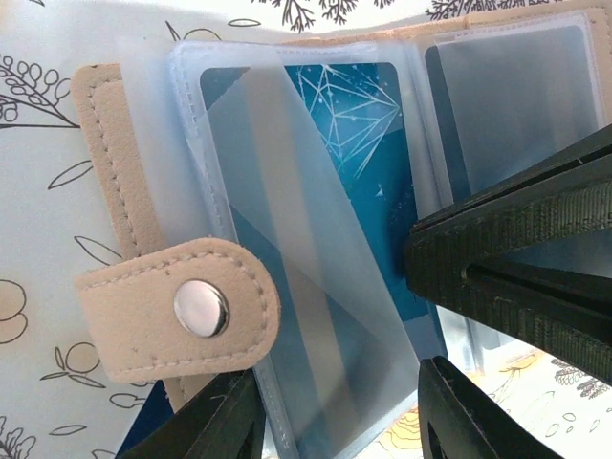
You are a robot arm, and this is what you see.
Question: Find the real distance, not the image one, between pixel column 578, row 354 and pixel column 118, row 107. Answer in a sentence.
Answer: The segment joining pixel column 578, row 354 and pixel column 118, row 107 has a length of 11.2 centimeters.

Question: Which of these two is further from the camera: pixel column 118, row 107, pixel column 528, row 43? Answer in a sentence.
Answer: Given pixel column 118, row 107 and pixel column 528, row 43, the farther one from the lens is pixel column 528, row 43.

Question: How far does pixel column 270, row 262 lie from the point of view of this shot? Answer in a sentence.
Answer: The depth of pixel column 270, row 262 is 9.1 centimeters.

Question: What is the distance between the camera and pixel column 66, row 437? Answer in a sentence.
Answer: Measured from the camera, pixel column 66, row 437 is 9.4 centimeters away.

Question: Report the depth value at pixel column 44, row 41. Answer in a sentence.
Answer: From the look of it, pixel column 44, row 41 is 9.0 centimeters from the camera.

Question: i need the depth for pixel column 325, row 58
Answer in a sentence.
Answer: The camera depth at pixel column 325, row 58 is 9.6 centimeters.

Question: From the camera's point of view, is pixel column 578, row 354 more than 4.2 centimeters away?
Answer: Yep.

